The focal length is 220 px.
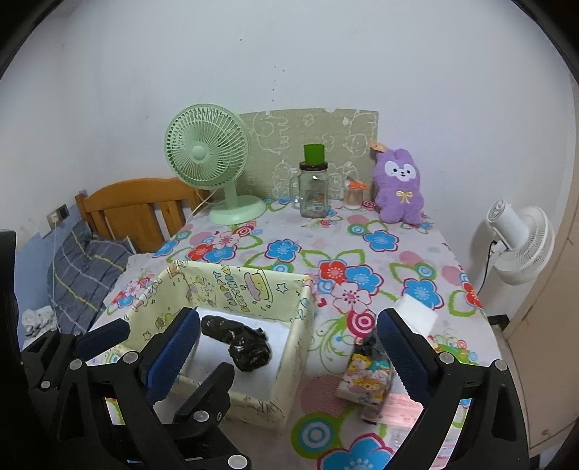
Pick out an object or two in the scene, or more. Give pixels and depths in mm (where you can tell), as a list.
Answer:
- purple plush rabbit (397,191): 504 mm
- green lid (314,155): 501 mm
- white floor fan (521,246)
- small orange-lidded jar (353,193): 581 mm
- yellow cartoon-print box (231,286): 278 mm
- cartoon-print packet (365,379): 199 mm

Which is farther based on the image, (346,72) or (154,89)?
(154,89)

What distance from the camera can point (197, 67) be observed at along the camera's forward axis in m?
0.494

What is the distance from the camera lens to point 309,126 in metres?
0.576

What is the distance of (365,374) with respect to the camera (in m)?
0.206

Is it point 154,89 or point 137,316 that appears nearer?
point 137,316

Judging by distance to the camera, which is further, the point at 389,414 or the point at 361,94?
the point at 361,94

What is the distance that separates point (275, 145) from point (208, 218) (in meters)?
0.299

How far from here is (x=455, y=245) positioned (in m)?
0.676

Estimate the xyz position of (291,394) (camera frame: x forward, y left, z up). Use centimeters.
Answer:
(17.8, -0.4, -13.9)

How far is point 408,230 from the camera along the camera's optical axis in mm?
498

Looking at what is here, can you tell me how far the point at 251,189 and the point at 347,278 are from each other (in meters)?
0.477

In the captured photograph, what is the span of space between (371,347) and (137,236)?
42.17 inches

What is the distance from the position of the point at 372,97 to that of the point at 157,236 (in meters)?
0.981

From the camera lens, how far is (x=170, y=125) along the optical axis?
412 millimetres

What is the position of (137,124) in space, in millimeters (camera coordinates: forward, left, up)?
(623, 585, 479)

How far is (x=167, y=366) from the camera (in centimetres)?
7.2

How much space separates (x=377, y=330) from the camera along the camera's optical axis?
0.356ft
